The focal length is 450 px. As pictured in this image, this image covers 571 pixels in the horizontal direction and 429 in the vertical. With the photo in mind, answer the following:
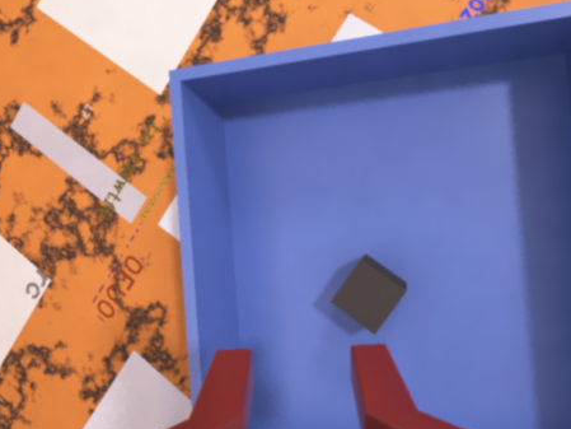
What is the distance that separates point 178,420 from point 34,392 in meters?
0.113

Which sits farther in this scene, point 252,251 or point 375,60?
point 252,251

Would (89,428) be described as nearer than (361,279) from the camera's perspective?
No

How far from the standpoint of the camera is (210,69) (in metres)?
0.224

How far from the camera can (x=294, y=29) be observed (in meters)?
0.269

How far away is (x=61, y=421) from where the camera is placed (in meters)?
0.319

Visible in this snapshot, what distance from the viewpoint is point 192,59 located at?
288 millimetres

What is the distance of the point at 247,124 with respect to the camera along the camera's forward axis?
27.5cm

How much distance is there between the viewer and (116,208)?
0.305 meters

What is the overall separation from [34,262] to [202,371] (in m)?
0.171

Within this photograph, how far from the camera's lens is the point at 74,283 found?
0.315 metres

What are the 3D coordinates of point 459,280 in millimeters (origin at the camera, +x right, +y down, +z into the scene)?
(95, 36, 242)

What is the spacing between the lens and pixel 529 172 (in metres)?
0.232

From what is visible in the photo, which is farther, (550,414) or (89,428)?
(89,428)

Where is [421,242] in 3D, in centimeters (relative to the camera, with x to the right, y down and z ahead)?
(7.5, 1.5, 24.8)

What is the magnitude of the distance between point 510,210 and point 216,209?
16.1 centimetres

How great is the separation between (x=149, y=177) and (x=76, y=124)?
6.8cm
